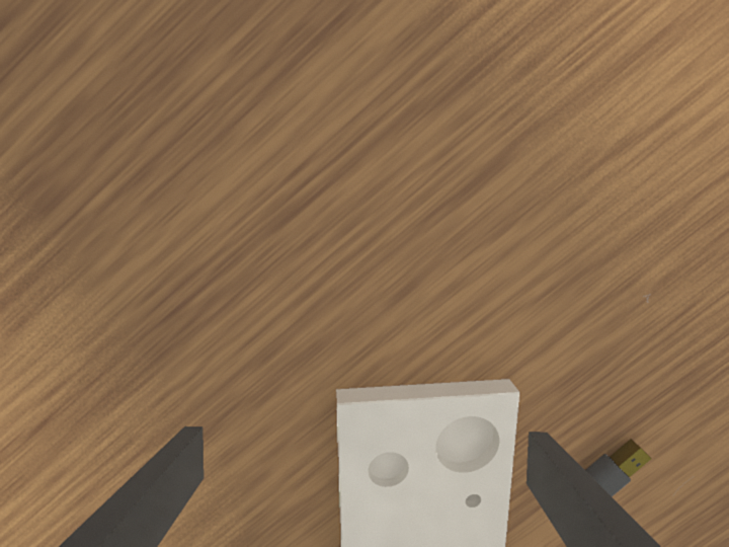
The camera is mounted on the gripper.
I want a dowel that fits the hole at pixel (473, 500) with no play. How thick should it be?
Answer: approx. 0.7 cm
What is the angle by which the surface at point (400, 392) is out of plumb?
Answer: approx. 0 degrees
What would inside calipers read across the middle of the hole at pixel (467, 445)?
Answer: approx. 2.5 cm
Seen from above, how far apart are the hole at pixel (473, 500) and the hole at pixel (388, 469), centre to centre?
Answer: approx. 3.8 cm
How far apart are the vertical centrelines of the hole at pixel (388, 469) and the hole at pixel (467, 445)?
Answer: approx. 3.2 cm
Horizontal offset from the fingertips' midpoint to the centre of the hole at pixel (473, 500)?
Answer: approx. 6.8 cm
